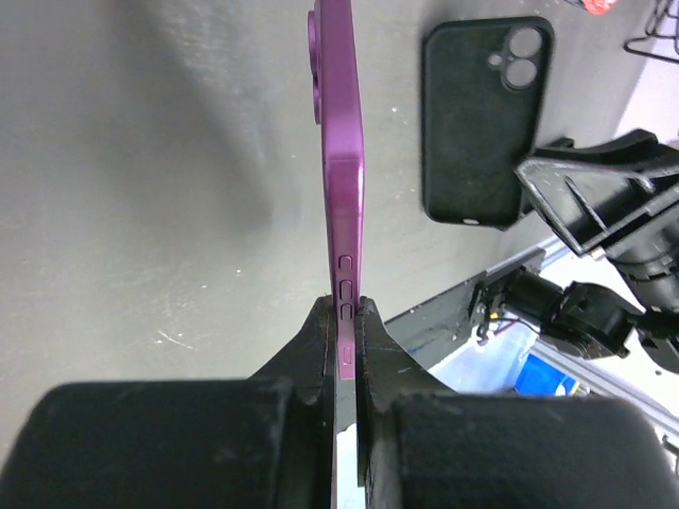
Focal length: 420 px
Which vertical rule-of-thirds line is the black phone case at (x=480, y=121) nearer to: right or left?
right
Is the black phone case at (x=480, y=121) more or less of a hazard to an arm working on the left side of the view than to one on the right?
less
